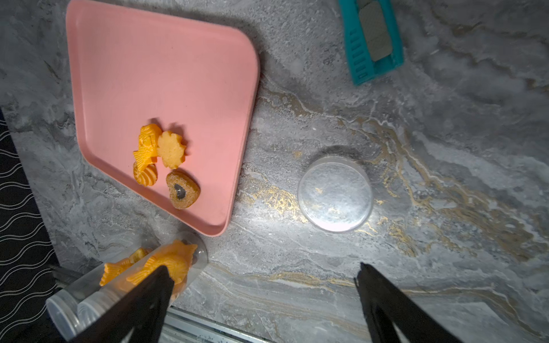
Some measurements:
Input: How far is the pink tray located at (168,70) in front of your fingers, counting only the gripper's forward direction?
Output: Approximately 18.9 centimetres.
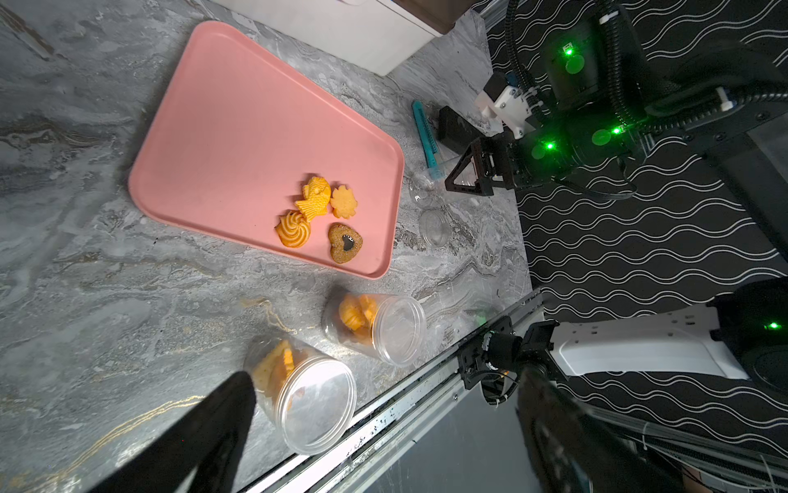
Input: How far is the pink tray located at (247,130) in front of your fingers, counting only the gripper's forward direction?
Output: Approximately 26.7 centimetres.
